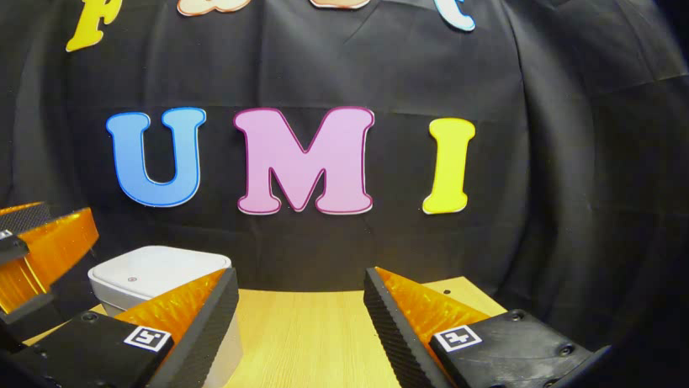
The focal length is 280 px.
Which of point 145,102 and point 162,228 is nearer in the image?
point 145,102

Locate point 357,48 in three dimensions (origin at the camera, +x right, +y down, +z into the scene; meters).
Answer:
(0.052, -0.419, 0.597)

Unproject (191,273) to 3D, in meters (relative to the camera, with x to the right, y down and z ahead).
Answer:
(-0.220, 0.144, 0.340)

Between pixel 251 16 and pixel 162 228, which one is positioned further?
pixel 162 228

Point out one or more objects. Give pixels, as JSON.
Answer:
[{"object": "wooden desktop", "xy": [306, 373]}]

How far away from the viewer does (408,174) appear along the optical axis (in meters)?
0.693

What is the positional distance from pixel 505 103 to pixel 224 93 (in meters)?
0.852

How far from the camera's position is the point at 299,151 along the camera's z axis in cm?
62.7

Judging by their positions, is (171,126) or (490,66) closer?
(171,126)

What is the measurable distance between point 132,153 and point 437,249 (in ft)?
3.070

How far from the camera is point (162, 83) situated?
52.7 cm

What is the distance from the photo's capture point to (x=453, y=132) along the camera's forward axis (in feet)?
2.266

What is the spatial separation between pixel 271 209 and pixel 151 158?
0.363m

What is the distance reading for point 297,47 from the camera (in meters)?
0.570

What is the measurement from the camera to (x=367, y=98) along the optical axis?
629mm

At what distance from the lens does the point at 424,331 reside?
8.8cm

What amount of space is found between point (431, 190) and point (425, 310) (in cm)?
65.3

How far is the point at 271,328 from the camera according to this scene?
56.3 cm
